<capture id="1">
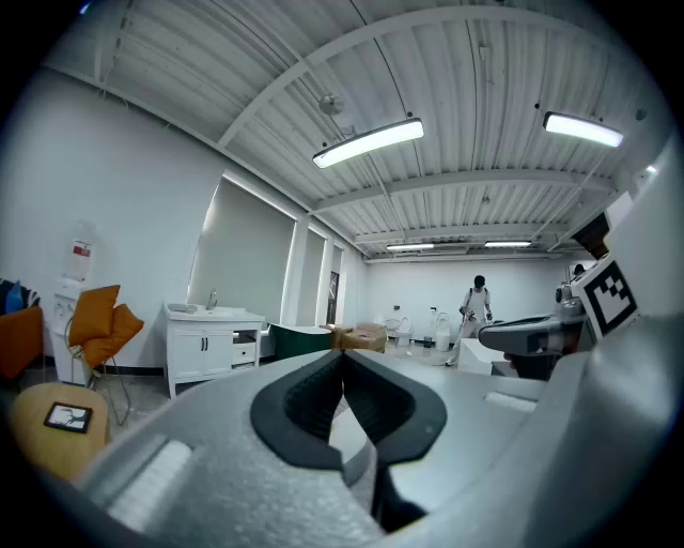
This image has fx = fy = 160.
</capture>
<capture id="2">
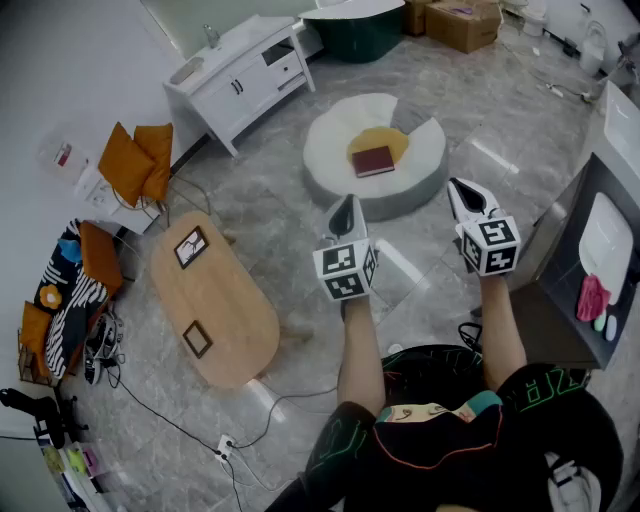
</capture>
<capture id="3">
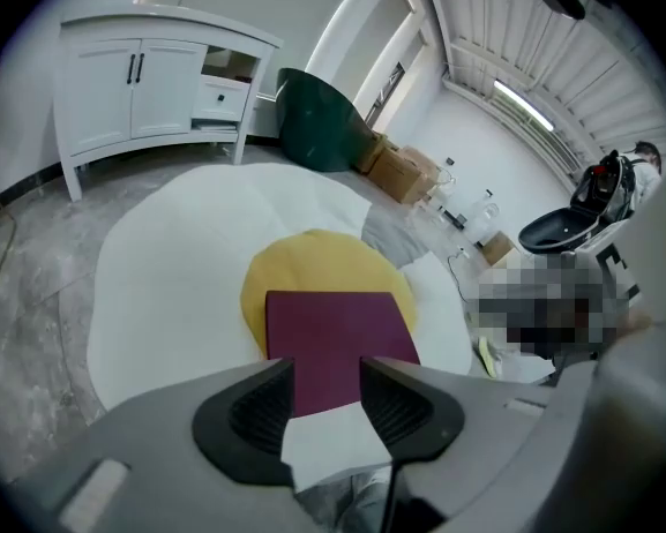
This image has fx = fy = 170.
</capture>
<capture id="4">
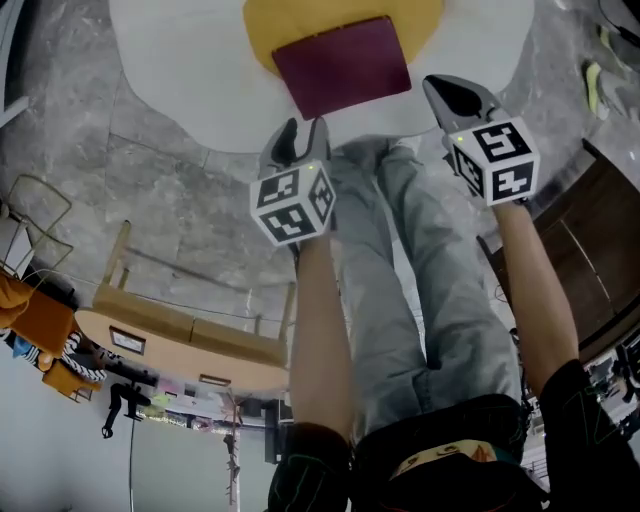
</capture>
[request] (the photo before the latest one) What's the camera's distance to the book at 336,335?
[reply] 0.21 meters
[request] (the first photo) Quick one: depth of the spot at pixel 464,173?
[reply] 1.56 meters
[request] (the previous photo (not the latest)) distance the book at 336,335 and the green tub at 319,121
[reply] 1.37 meters
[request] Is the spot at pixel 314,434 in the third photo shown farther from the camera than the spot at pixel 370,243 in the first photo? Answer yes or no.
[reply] No
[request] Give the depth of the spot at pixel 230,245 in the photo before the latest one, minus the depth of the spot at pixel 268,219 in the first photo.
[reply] -2.06 meters
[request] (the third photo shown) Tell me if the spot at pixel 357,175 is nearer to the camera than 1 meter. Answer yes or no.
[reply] No
